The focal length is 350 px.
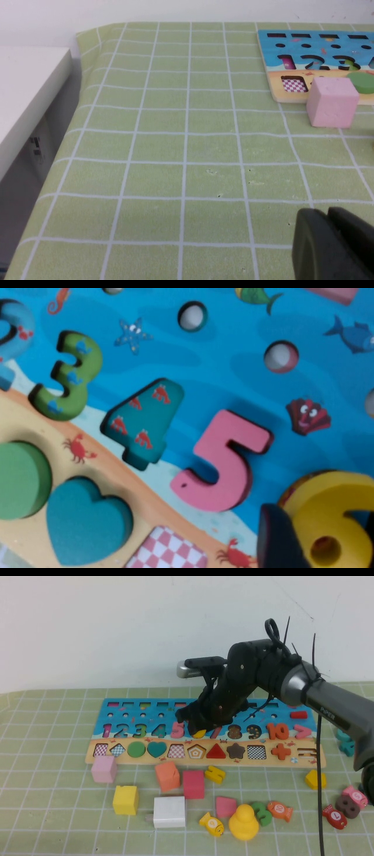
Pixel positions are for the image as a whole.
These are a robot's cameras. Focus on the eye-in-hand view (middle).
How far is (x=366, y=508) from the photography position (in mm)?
114

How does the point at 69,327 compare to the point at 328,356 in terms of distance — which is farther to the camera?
the point at 69,327

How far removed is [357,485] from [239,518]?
0.155ft

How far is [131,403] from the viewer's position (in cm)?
15.6

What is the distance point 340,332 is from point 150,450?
3.51 inches

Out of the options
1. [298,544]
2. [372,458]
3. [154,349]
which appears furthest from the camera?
[154,349]

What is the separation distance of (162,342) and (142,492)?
2.59 inches

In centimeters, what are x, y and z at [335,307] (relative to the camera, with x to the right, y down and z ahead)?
(5.8, -4.8, 13.6)

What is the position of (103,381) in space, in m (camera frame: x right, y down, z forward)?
(-0.036, -0.023, 0.160)

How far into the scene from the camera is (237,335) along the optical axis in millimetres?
145

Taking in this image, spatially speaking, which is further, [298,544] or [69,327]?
[69,327]

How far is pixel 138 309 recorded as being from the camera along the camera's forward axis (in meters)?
0.156

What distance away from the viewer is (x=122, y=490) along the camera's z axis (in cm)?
15.5

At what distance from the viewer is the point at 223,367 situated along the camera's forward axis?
14.6 centimetres

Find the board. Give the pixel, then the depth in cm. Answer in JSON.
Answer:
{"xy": [245, 376], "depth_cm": 14.4}

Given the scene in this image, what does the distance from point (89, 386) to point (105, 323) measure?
0.029m

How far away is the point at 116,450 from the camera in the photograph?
0.157m

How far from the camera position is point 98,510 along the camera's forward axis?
14.7cm
